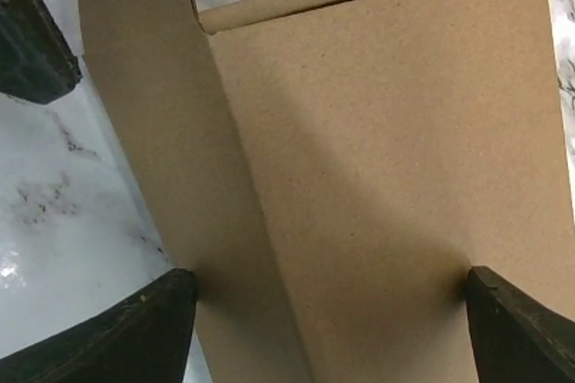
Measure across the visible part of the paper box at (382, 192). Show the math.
Actual size: about 11.6 cm
Opposite edges: (154, 220), (567, 171)
Size in the image = sqrt((567 - 154)^2 + (220 - 171)^2) = 416 px
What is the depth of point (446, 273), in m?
0.143
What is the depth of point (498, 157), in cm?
14.5
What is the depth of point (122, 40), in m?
0.130
